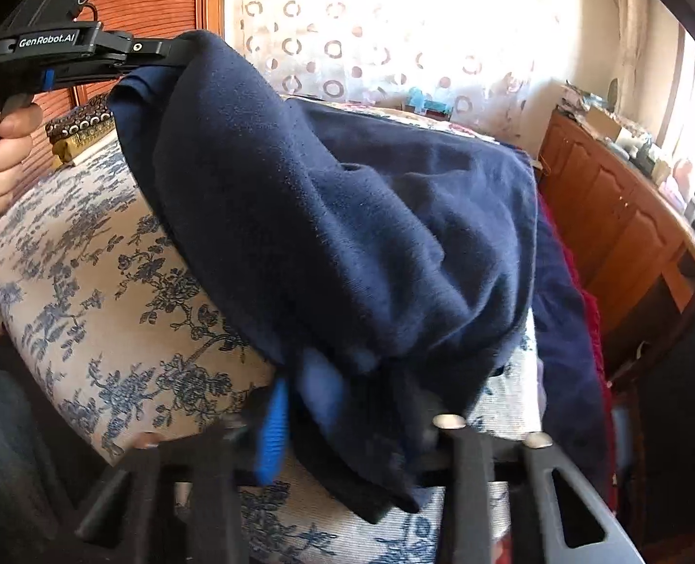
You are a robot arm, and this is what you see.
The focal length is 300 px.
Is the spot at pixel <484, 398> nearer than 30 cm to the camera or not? yes
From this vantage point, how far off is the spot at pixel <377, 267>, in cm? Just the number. 10.3
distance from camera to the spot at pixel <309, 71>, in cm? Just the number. 169.7
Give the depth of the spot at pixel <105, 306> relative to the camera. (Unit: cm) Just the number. 15.2
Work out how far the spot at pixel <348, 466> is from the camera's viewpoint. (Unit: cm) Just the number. 9.4
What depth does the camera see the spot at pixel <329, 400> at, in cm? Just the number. 10.1
